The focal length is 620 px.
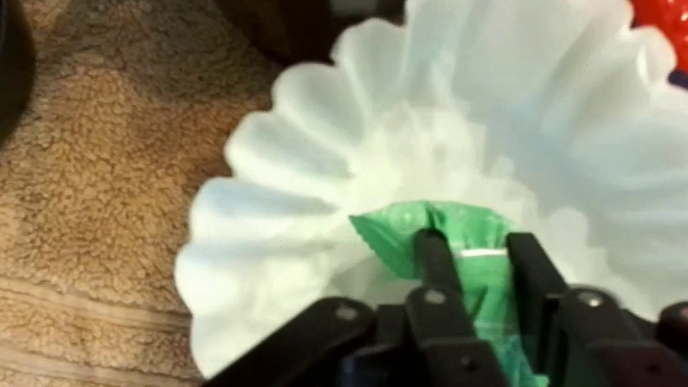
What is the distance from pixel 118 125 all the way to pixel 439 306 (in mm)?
129

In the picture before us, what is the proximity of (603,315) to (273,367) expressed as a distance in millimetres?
65

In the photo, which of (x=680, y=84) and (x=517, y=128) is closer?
(x=680, y=84)

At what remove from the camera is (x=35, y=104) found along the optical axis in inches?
7.92

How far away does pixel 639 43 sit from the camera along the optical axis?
15.0 centimetres

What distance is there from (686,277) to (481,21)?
0.094 metres

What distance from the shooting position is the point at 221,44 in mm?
206

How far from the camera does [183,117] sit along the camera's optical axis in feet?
0.664

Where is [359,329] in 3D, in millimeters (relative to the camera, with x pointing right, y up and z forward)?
(3, -26, 116)

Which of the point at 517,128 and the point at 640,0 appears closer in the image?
the point at 640,0

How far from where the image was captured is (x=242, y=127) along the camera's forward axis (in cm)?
16.5

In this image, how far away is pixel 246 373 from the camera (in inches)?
3.99

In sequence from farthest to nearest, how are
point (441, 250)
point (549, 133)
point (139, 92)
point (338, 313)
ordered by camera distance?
point (139, 92)
point (549, 133)
point (441, 250)
point (338, 313)

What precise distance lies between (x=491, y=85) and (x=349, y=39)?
0.048m

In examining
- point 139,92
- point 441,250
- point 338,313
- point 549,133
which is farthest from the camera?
point 139,92

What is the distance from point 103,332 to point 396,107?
0.114 meters

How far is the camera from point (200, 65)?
20.5 centimetres

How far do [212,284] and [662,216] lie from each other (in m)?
0.129

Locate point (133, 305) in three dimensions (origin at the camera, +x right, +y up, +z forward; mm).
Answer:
(-66, -35, 194)

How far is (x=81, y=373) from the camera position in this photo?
19.1cm

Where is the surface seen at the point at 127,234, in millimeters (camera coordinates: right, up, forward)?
(-68, -13, 197)

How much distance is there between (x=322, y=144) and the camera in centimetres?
17.9

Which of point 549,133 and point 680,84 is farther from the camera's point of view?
point 549,133
